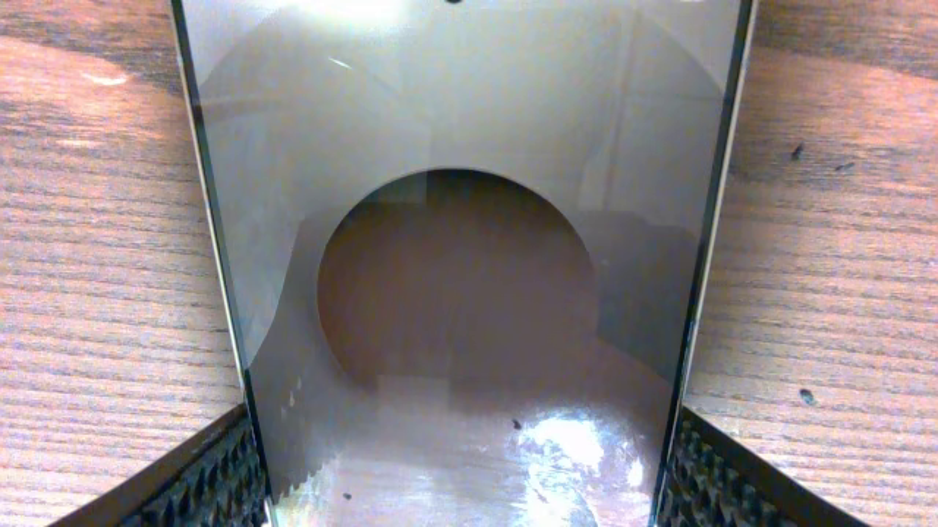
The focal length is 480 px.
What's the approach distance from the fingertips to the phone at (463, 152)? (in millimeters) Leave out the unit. 5
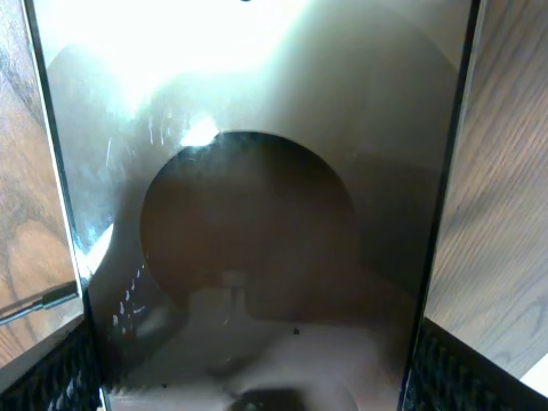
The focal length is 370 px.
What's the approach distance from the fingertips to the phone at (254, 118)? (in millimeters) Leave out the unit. 6
